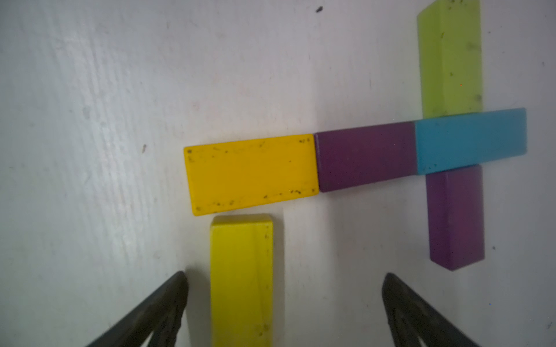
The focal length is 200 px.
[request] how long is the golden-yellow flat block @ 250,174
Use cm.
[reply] 5.8cm
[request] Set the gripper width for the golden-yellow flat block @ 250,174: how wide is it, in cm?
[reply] 2.8cm
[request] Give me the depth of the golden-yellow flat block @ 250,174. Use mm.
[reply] 88mm
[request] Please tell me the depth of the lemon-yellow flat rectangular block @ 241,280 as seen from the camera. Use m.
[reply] 0.090m
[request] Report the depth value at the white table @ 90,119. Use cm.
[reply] 8.3cm
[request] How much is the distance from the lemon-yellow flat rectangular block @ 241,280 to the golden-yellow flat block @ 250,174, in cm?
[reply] 4.6cm
